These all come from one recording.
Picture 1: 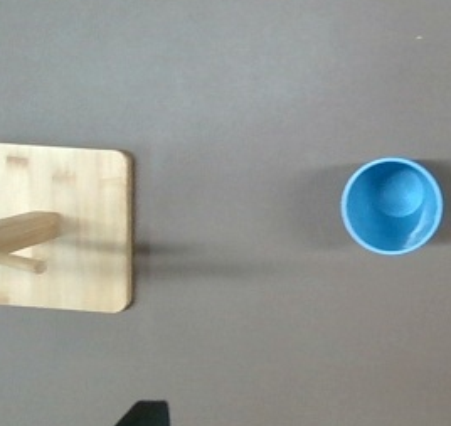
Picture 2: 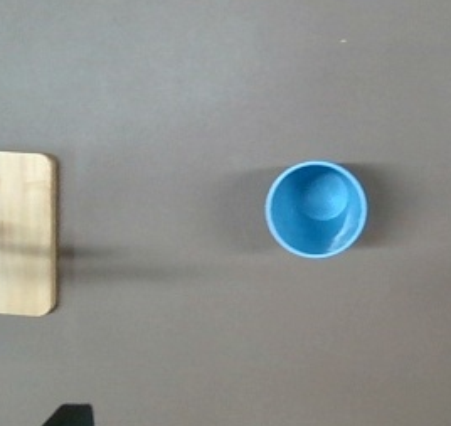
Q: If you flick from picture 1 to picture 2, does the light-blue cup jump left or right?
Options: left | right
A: left
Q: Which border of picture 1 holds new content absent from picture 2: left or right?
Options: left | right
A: left
